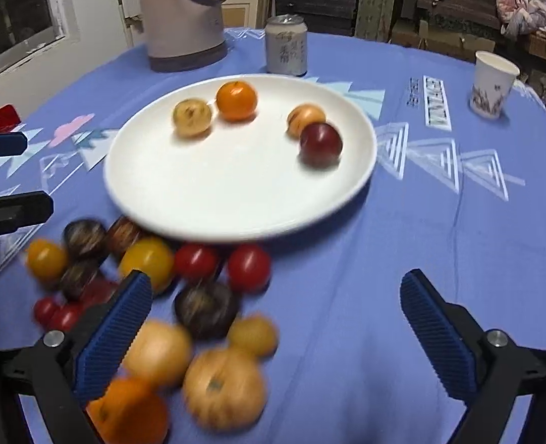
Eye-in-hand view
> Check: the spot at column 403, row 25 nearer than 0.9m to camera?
No.
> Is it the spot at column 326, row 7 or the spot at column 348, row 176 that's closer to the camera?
spot at column 348, row 176
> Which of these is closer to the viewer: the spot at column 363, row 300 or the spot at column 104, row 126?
spot at column 363, row 300
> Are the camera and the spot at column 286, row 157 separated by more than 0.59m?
No.
